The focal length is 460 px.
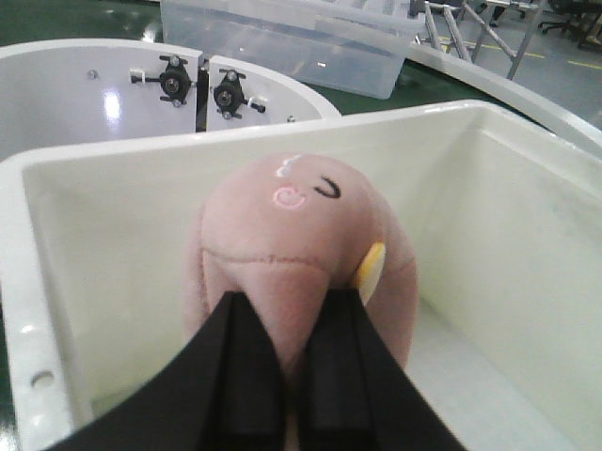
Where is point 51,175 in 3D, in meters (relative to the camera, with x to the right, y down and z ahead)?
(-0.128, -0.016, 0.246)

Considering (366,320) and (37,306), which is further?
(37,306)

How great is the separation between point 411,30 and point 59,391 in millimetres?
907

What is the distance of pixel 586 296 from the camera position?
37.8cm

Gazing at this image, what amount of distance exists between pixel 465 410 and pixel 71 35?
109.7cm

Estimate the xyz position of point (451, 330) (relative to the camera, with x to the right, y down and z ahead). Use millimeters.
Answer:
(160, 126, 471)

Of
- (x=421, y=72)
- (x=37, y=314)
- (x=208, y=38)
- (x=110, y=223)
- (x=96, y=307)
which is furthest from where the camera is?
(x=421, y=72)

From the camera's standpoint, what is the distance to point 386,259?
13.8 centimetres

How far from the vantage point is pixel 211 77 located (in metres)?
0.96

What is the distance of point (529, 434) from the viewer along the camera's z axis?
1.294ft

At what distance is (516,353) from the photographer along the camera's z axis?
42.9cm

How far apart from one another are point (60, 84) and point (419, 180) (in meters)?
0.77

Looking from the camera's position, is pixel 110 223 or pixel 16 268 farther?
pixel 110 223

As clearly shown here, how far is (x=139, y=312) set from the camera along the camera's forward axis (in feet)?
1.08

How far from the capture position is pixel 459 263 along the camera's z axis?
478mm

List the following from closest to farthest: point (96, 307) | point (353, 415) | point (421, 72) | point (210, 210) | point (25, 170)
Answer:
point (353, 415) < point (210, 210) < point (25, 170) < point (96, 307) < point (421, 72)

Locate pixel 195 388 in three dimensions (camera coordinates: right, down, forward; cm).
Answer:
(-1.5, 2.9, 7.3)

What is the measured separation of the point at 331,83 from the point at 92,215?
2.672ft

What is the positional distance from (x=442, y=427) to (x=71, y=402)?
0.12 metres

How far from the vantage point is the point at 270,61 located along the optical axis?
1014 mm

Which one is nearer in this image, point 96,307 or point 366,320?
point 366,320

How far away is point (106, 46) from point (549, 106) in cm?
91.7

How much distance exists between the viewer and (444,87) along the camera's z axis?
1137 millimetres
